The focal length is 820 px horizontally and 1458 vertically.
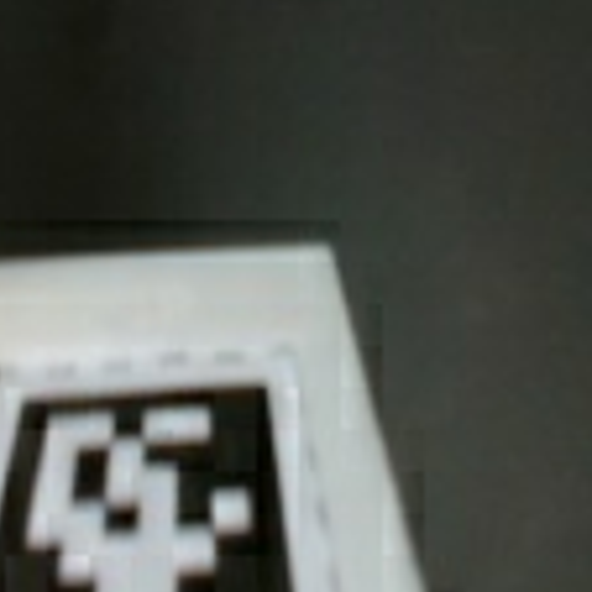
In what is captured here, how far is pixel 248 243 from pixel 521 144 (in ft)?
0.147

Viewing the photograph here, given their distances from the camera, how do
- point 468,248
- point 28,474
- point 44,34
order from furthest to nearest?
point 468,248 → point 44,34 → point 28,474

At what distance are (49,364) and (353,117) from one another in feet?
0.186

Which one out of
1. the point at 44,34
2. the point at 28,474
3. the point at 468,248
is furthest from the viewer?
the point at 468,248

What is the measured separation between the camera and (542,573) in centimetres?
15.9

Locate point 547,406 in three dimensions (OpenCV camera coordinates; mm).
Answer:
(44, 11, 150)

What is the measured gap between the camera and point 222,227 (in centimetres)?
13.1

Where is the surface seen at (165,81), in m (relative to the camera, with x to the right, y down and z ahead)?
(-0.020, -0.018, 0.124)

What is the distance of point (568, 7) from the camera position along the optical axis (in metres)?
0.133

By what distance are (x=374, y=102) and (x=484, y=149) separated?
0.019 meters

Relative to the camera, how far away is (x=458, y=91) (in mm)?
133

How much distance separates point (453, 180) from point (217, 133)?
39mm

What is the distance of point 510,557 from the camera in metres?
0.157

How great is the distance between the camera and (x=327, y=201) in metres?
0.133

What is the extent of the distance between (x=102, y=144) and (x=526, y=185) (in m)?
0.069

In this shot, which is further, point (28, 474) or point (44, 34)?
point (44, 34)

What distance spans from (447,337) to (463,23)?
3.1 centimetres

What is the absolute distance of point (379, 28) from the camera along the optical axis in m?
0.128

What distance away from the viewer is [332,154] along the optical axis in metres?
0.131

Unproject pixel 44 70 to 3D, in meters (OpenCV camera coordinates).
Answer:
(-0.037, -0.019, 0.120)

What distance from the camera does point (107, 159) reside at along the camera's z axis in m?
0.125

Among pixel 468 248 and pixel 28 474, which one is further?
pixel 468 248

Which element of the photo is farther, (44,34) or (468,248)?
(468,248)
